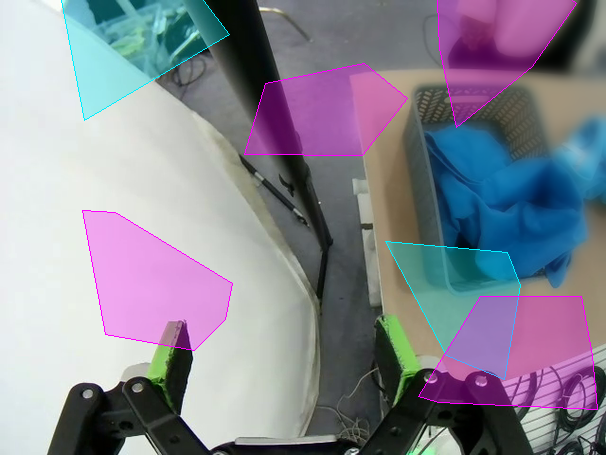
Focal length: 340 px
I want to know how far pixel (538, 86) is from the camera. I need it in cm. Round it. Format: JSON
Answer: {"value_cm": 56}
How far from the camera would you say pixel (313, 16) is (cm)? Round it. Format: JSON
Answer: {"value_cm": 159}
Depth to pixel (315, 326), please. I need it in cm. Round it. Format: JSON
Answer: {"value_cm": 133}
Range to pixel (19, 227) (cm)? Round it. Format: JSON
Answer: {"value_cm": 23}
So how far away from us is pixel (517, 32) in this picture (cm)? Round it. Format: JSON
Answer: {"value_cm": 60}
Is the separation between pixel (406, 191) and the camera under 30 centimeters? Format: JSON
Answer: {"value": false}
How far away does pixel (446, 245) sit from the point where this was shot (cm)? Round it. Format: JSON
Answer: {"value_cm": 49}
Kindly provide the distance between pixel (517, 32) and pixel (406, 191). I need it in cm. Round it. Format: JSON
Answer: {"value_cm": 52}
